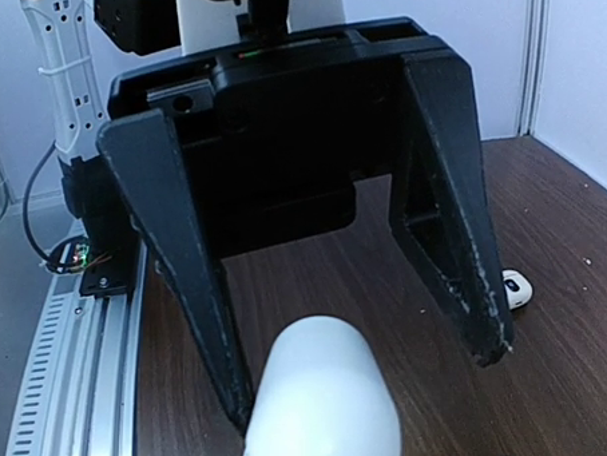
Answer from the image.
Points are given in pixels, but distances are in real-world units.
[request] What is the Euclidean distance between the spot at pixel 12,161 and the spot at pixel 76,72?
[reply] 37.4 cm
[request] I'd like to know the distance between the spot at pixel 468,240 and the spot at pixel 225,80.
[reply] 7.4 cm
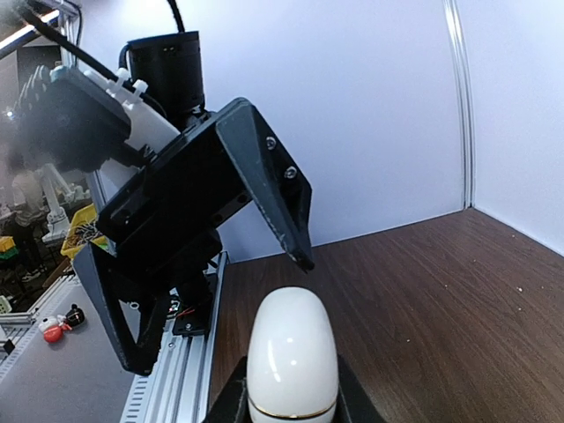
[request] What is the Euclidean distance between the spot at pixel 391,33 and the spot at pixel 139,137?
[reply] 72.6 cm
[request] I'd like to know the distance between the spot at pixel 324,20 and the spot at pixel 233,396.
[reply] 74.3 cm
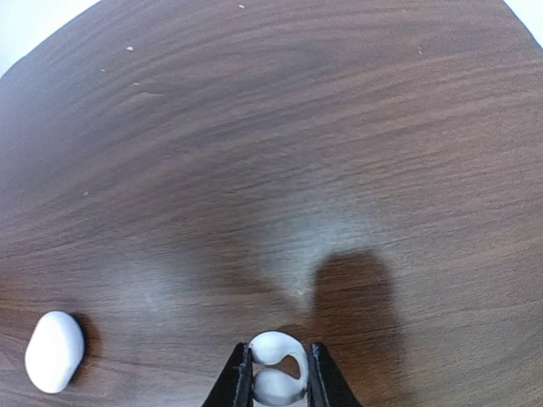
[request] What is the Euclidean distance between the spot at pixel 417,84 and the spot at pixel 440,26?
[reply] 6.3 cm
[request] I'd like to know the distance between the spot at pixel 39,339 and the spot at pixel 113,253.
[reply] 8.1 cm
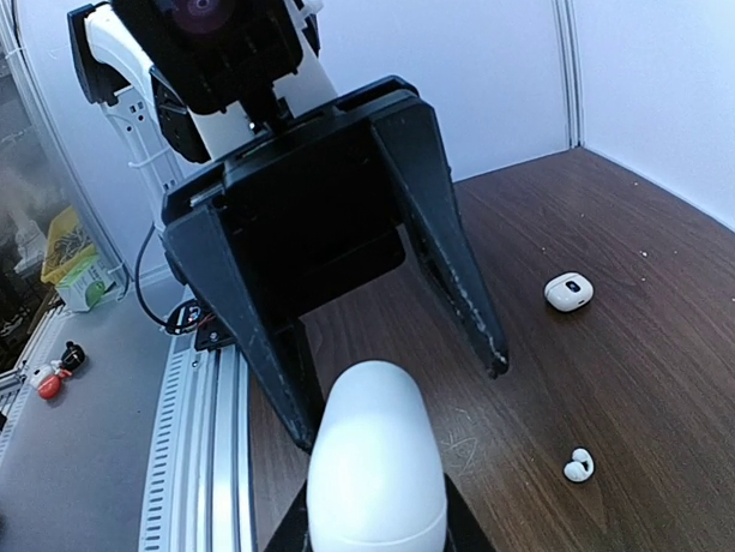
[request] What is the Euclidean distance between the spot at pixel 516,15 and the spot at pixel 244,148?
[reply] 77.0 cm
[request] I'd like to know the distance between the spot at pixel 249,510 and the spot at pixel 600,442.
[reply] 31.6 cm
